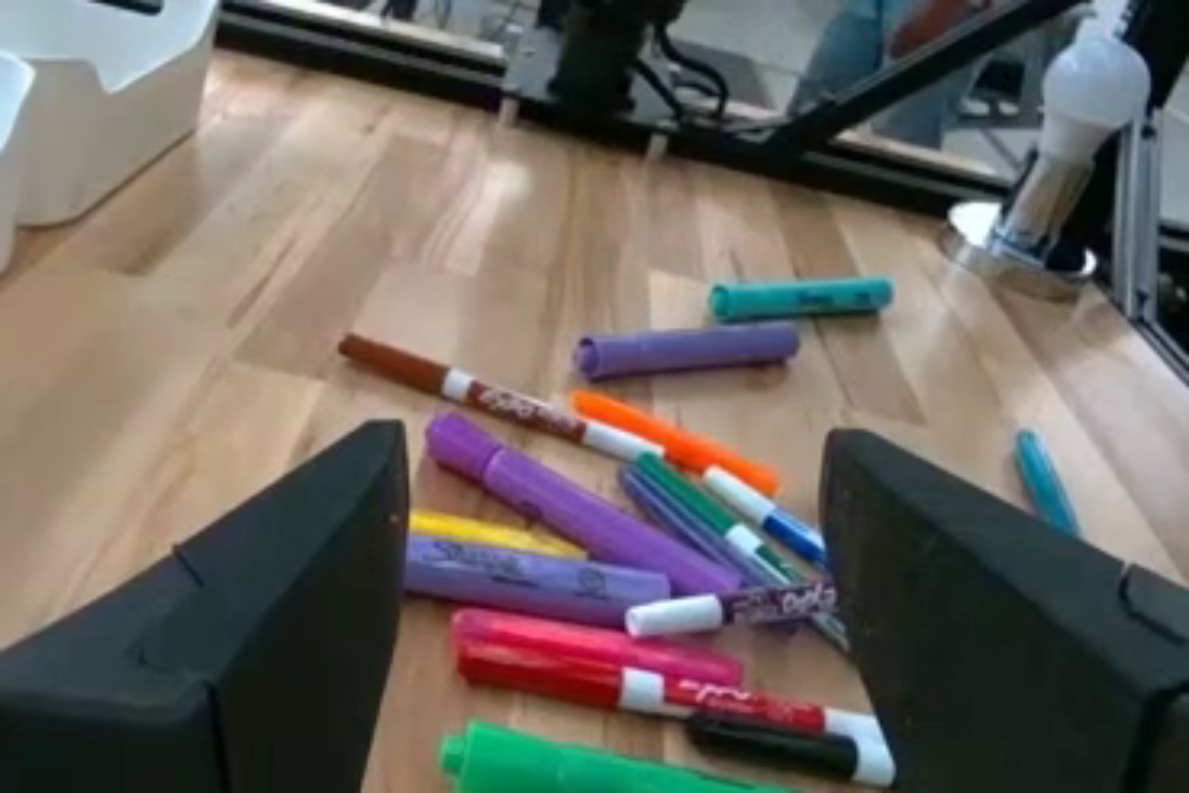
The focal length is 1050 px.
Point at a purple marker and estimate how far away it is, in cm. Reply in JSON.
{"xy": [546, 498], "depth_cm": 35.6}
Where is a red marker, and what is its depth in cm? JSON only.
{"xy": [575, 678], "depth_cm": 28.9}
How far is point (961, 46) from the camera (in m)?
0.701
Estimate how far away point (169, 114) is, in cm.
55.1
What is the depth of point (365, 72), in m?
0.750
